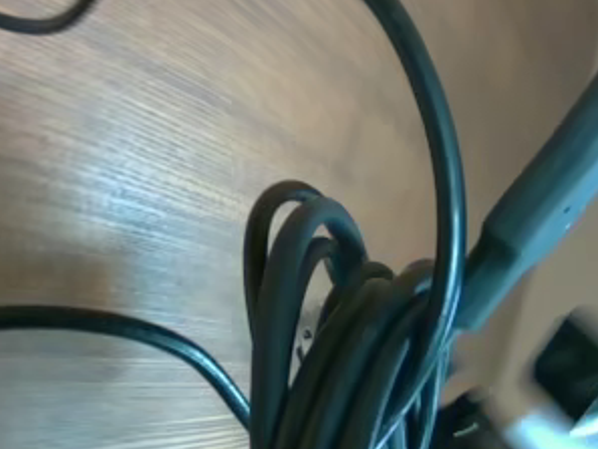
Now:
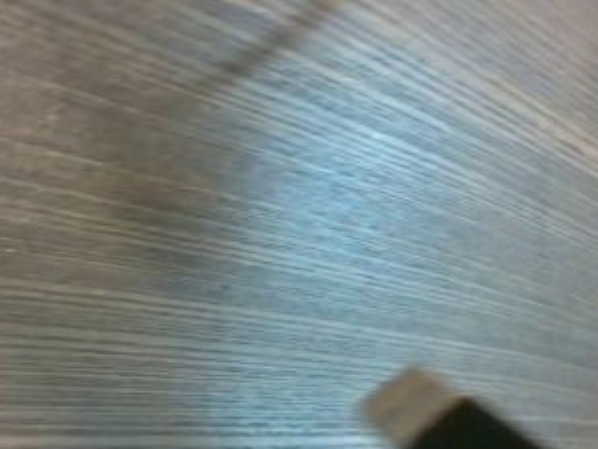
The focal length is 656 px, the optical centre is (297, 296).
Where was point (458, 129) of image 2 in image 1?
[171, 213]
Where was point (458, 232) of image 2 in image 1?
[183, 282]
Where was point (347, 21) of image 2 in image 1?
[83, 153]
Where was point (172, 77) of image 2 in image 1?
out of view
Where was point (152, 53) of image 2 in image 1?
out of view
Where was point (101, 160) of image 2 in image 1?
out of view
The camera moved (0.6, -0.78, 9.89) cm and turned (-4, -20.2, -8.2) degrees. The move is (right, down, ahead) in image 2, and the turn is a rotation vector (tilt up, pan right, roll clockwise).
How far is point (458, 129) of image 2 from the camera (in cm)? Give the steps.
Same point in image 1: (171, 213)
Lens distortion: small
Without the rotation = (171, 213) rotated by (4, 20.2, 8.2) degrees = (421, 165)
Shift in x = 421 - 458 = -37 px
Pixels from centre = 421 - 297 = 124 px
Depth = (focal length · move right - pixels from centre · move ahead) / shift = (656 · 0.6 - 124 · 9.89) / (-37) = (393.6 - 1226.36) / (-37) = -832.76 / (-37) = 22.5 cm
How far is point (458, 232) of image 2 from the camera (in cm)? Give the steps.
Same point in image 1: (183, 282)
Lens distortion: small
Without the rotation = (183, 282) rotated by (4, 20.2, 8.2) degrees = (423, 236)
Shift in x = 423 - 458 = -35 px
Pixels from centre = 423 - 297 = 126 px
Depth = (focal length · move right - pixels from centre · move ahead) / shift = (656 · 0.6 - 126 · 9.89) / (-35) = (393.6 - 1246.14) / (-35) = -852.54 / (-35) = 24.4 cm
